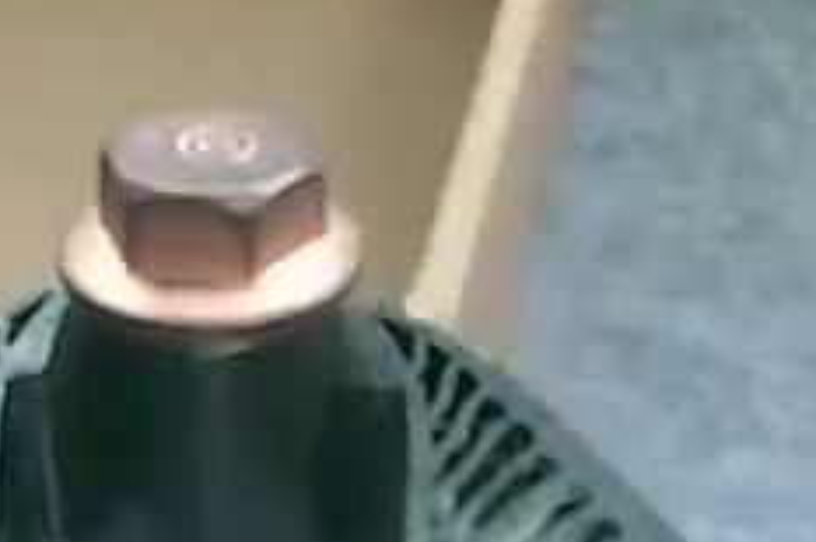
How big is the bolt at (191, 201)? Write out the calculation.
Actual size ≈ 1.6 cm
Edge pixels: (99, 201), (327, 201)
Size in the image = 327 − 99 = 228 px
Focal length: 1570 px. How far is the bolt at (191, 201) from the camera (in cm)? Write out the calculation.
Depth = focal length × actual size / size in the image = 1570 × 1.6 / 228 = 11.0 cm
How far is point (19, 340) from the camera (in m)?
0.117
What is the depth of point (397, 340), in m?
0.120
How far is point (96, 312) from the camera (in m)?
0.109
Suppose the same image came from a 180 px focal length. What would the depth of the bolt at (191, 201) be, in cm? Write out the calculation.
Depth = focal length × actual size / size in the image = 180 × 1.6 / 228 = 1.3 cm
